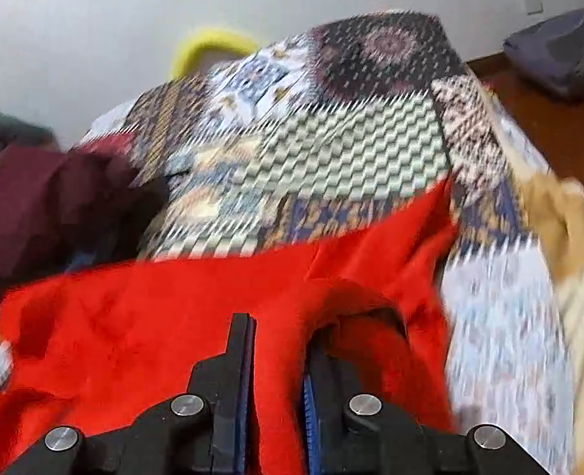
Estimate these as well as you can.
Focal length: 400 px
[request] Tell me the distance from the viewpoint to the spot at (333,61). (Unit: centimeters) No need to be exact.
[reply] Somewhere near 62 cm.
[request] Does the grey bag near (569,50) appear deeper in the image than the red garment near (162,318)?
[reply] Yep.
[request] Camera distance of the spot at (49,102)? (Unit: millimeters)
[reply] Approximately 1473 mm.
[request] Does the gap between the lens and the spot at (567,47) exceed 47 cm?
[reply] Yep.
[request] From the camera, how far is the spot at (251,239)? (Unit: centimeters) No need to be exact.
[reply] 43 cm from the camera.
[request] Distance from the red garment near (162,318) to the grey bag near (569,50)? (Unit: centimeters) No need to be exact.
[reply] The distance is about 137 cm.
